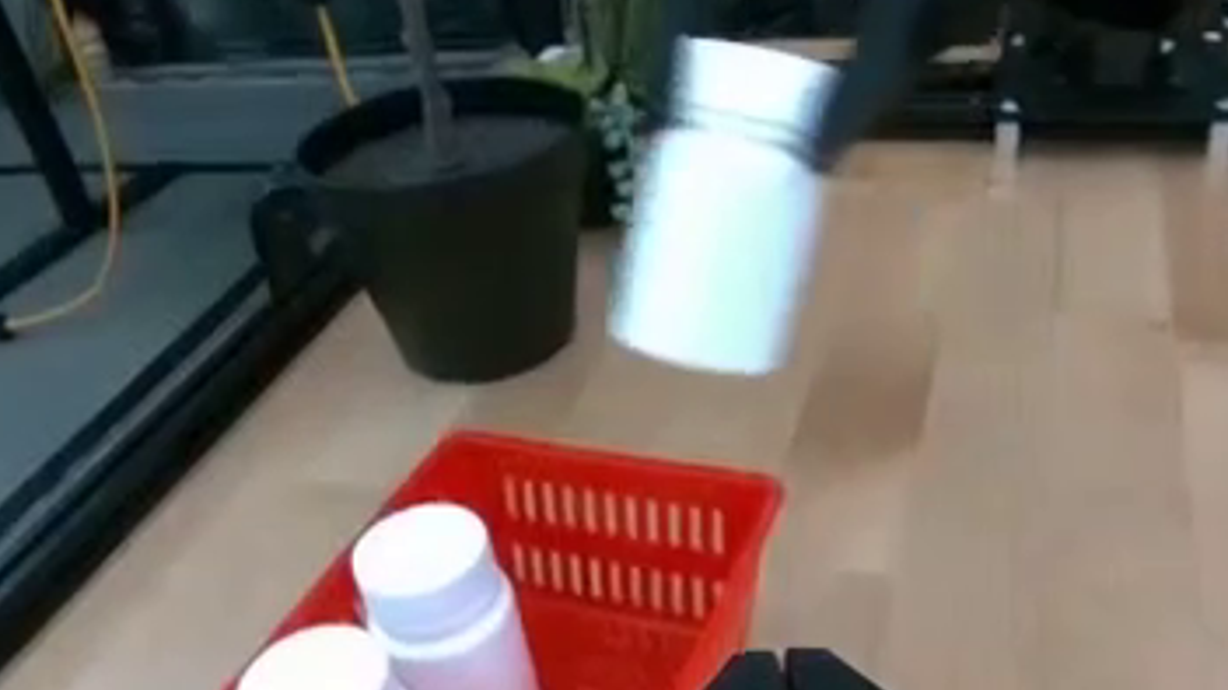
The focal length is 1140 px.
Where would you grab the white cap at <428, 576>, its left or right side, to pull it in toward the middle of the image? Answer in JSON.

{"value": "right"}

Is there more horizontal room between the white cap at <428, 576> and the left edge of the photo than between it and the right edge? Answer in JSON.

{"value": "no"}

